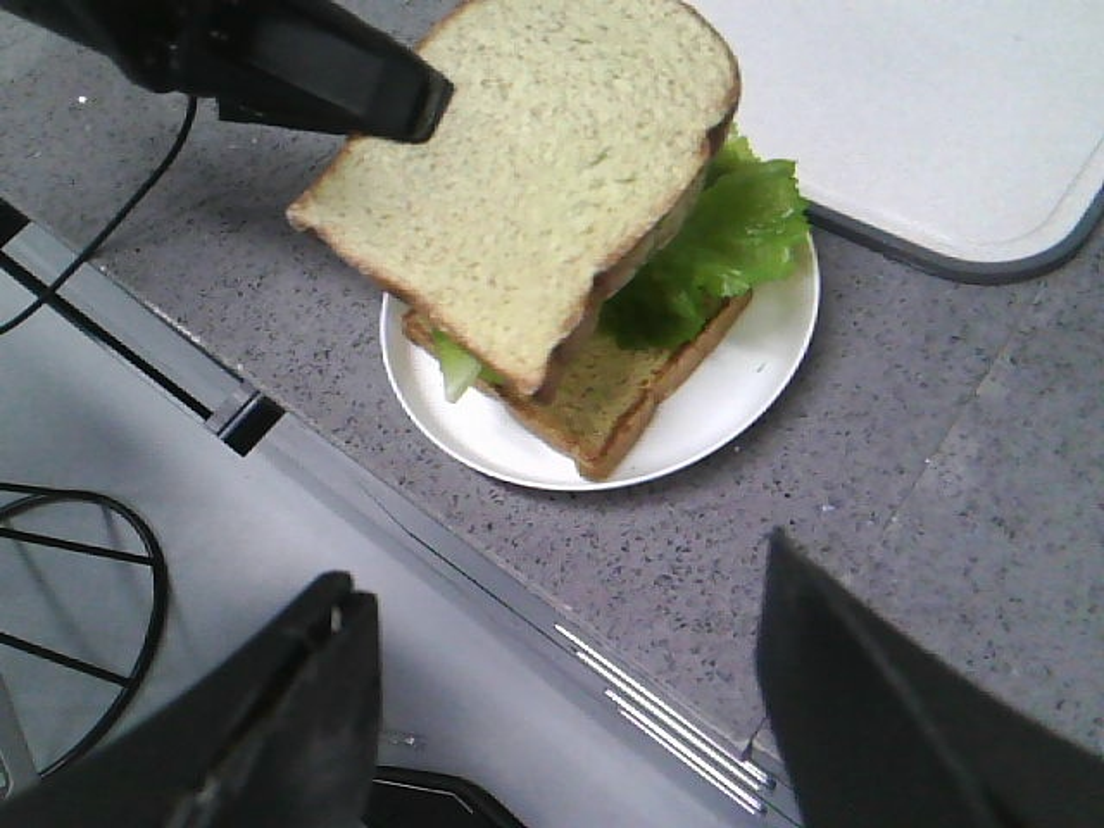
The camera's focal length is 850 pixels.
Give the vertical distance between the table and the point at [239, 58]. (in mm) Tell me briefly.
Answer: Its height is 139 millimetres.
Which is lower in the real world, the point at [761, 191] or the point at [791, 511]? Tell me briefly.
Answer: The point at [791, 511] is lower.
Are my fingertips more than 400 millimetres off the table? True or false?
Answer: False
